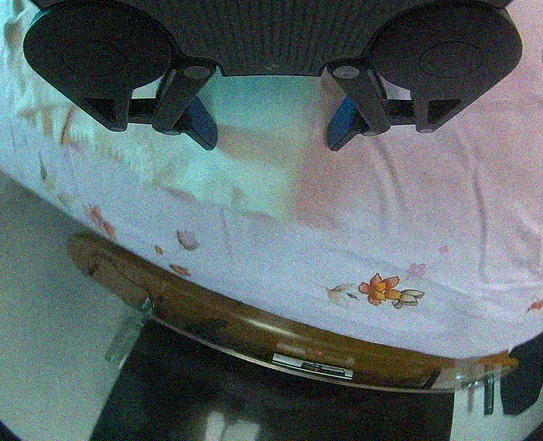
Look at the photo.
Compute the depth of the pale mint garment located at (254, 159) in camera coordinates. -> 0.159 m
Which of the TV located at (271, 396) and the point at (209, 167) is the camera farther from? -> the TV located at (271, 396)
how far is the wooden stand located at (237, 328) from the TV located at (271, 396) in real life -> 0.236 m
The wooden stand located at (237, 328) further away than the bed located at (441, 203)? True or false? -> true
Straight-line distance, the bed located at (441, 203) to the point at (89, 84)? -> 0.204 m
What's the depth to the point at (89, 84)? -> 0.055 m
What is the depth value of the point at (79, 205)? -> 0.315 m
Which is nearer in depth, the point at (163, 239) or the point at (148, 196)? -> the point at (148, 196)
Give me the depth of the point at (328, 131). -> 0.144 m
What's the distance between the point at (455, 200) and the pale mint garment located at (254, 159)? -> 0.146 m
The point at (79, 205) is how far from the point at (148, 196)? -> 0.185 m
